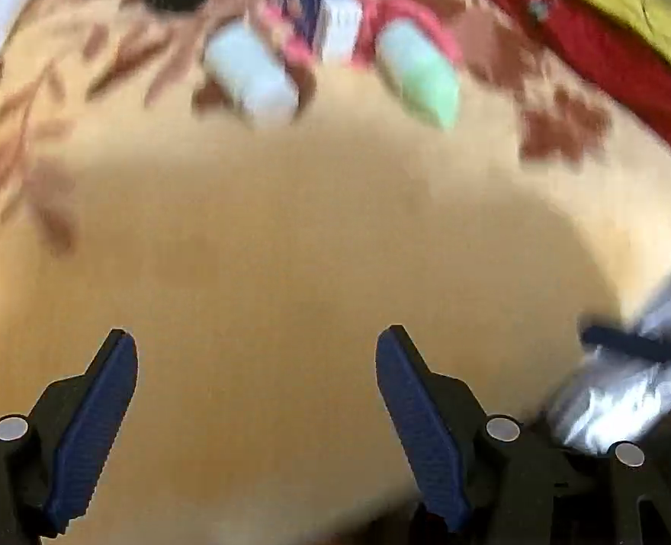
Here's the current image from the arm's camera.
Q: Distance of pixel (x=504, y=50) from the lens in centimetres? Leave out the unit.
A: 46
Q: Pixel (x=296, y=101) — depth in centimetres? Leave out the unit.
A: 30
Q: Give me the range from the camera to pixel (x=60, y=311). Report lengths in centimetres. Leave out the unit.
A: 17
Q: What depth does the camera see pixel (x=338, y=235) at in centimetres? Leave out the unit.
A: 23
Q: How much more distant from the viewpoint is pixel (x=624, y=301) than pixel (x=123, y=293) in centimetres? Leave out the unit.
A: 8
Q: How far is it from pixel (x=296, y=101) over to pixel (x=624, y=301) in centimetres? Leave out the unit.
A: 25
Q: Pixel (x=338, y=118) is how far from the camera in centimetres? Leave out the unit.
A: 32
